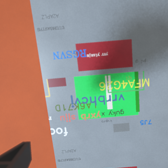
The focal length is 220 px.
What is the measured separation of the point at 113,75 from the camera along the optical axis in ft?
0.51

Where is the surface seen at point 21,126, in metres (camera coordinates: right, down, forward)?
(-0.051, 0.035, 0.184)

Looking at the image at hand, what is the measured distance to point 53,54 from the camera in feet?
0.51

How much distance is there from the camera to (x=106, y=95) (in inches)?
6.32

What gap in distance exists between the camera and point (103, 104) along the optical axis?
0.16 meters

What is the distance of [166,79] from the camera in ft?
0.51

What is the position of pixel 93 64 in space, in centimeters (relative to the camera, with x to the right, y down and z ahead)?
(0.7, -1.4, 15.5)

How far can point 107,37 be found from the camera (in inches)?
5.87

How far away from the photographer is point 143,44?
0.489 ft

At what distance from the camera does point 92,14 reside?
146 mm

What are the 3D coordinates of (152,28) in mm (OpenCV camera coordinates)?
(47, -38, 146)

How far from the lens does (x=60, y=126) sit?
0.17 metres
